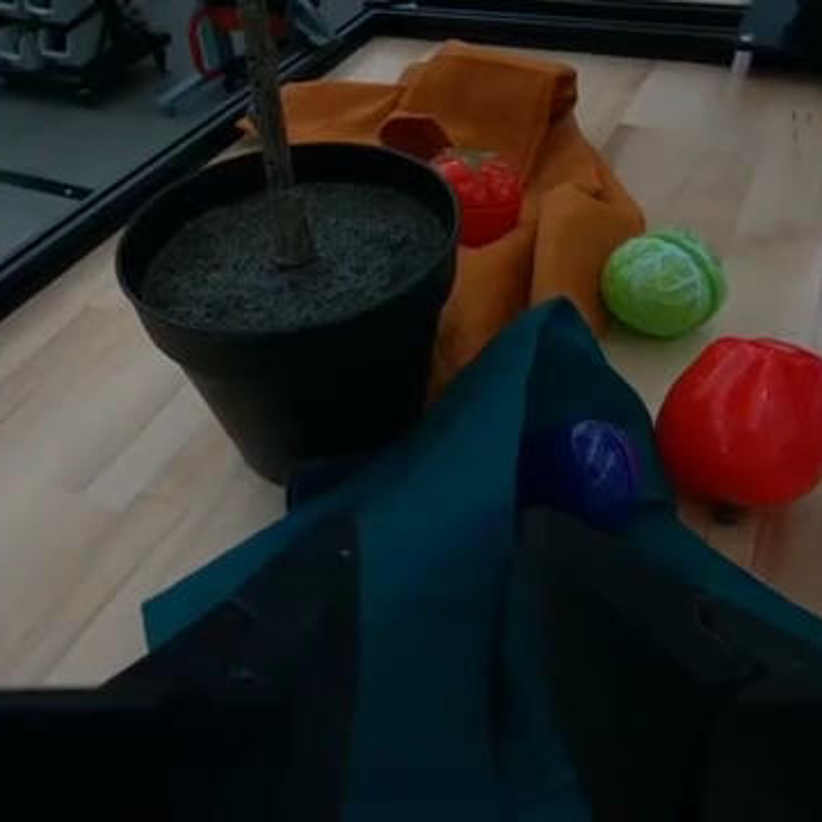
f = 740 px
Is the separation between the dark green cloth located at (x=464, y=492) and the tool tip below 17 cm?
yes
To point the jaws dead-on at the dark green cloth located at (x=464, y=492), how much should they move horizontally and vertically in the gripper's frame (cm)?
right 1.4 cm; down 3.3 cm
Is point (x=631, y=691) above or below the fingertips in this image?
below
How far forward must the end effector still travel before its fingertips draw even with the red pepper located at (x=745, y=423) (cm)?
13.4 cm
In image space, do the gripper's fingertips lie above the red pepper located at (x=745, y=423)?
no
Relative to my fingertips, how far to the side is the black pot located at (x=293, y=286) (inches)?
left 1.6 in
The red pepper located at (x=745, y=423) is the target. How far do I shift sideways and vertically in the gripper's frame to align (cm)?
right 11.2 cm; down 3.0 cm
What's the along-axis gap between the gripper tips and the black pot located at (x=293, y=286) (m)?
0.161 m
